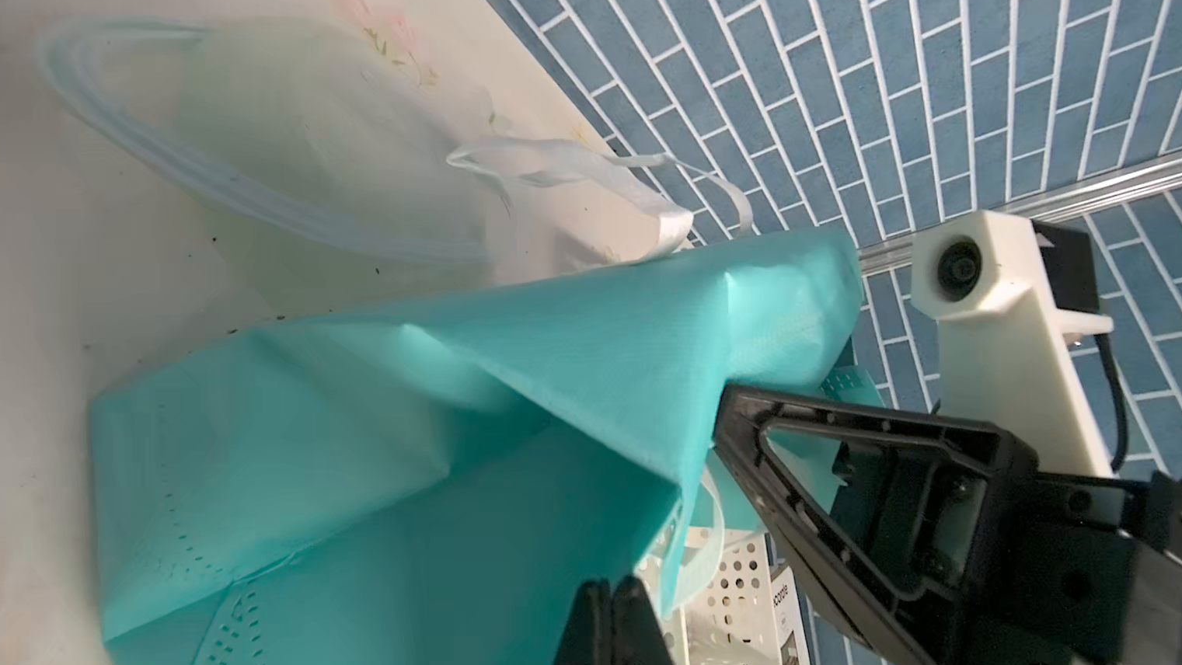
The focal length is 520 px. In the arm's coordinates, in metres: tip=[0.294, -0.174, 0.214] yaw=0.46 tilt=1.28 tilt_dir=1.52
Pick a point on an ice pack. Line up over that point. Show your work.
Ice pack: at (301, 147)
Where the gripper would land: (167, 600)
Gap right in the picture ≈ 0.001 m
Gap up in the picture ≈ 0.204 m
Picture right, in the arm's axes = (cos(yaw), sin(yaw)) = (cos(0.46), sin(0.46)) = (0.896, 0.444)
Picture up, in the arm's axes = (-sin(yaw), cos(yaw)) = (-0.444, 0.896)
Move = gap right × picture right + gap up × picture up = 0.001 × (0.896, 0.444) + 0.204 × (-0.444, 0.896) = (-0.090, 0.183) m
New position = tip + move = (0.294, -0.174) + (-0.090, 0.183) = (0.204, 0.009) m
Length of the move = √((-0.090)² + 0.183²) = 0.204 m
Already lined up (within 0.02 m)? 0.204 ≥ 0.02, so no
